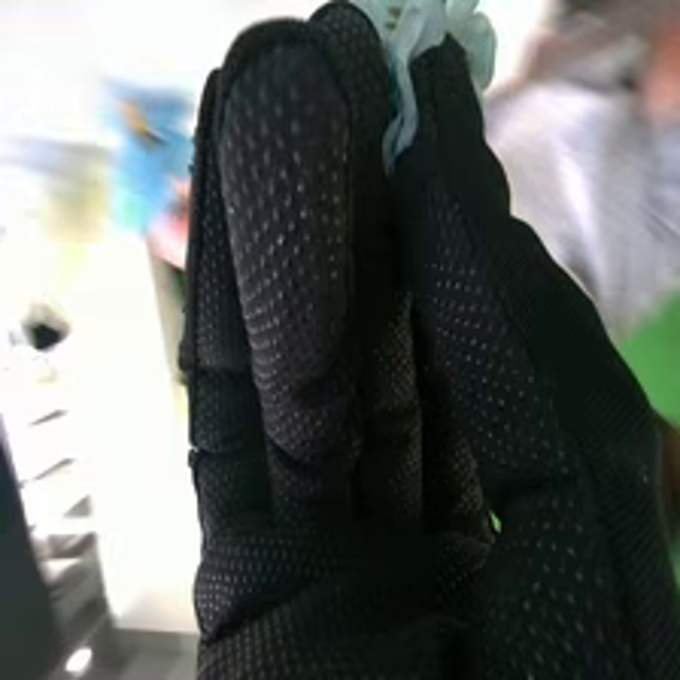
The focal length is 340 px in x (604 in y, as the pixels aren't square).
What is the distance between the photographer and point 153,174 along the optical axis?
0.504ft

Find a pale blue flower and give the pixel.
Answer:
(411, 34)

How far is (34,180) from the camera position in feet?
0.503

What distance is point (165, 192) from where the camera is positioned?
154mm

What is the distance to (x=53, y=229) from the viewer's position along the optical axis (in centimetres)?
16.0

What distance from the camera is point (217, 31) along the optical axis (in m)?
0.124

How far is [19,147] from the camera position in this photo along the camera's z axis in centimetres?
14.6
